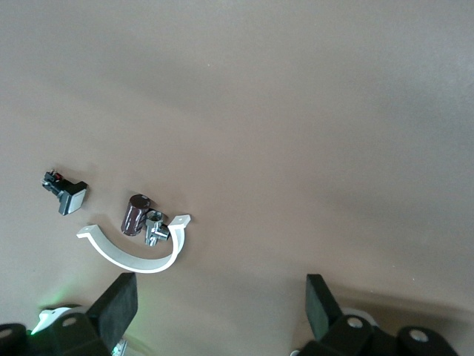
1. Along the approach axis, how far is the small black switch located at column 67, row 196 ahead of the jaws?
248 millimeters
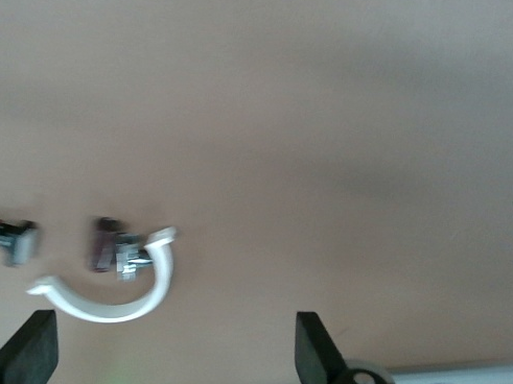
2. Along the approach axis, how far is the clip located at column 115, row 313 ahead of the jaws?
345 millimeters
